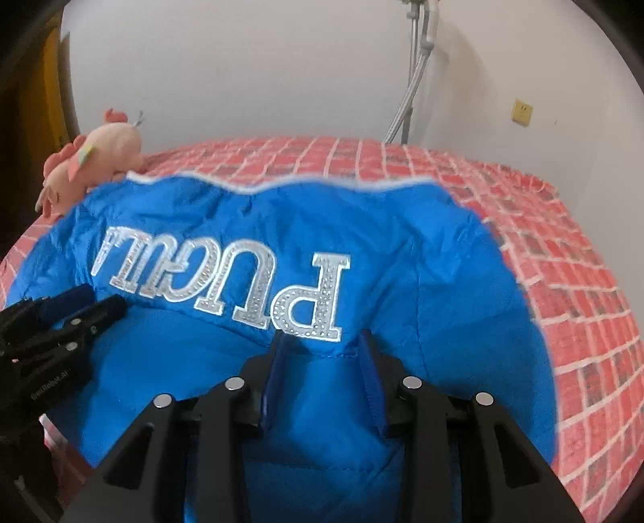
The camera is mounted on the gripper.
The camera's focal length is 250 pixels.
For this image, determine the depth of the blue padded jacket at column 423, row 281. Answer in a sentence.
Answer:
I'd estimate 138mm.
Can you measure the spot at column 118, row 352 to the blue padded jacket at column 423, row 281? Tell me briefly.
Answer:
Looks like 185mm.
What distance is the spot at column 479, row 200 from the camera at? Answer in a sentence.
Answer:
I'd say 300mm.
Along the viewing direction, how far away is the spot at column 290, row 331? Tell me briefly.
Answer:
123mm or so.
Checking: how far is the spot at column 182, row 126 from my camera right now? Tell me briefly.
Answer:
Roughly 823mm.
